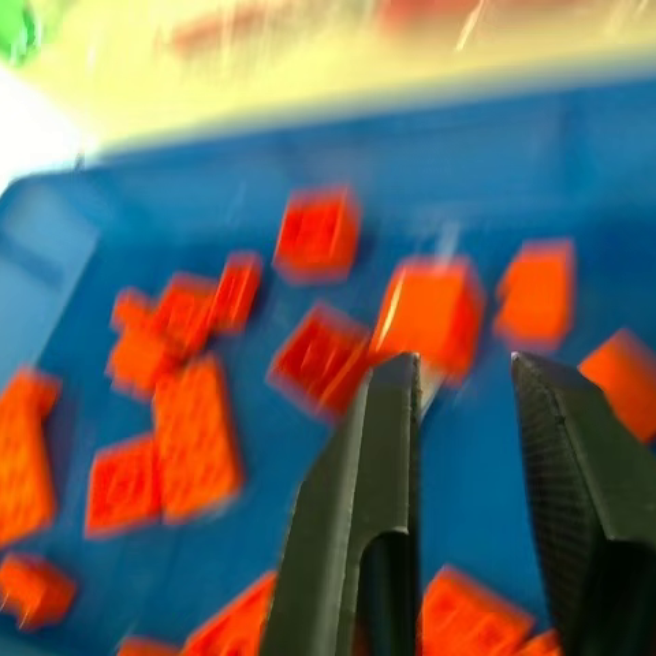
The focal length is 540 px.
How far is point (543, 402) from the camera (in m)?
0.077
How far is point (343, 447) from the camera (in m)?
0.070
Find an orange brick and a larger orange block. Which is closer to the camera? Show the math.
Orange brick: pixel (647, 395), depth ≈ 15.0 cm
Larger orange block: pixel (432, 310), depth ≈ 18.1 cm
Compare the depths: 15.0 < 18.1
Closer: orange brick
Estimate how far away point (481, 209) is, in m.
0.212
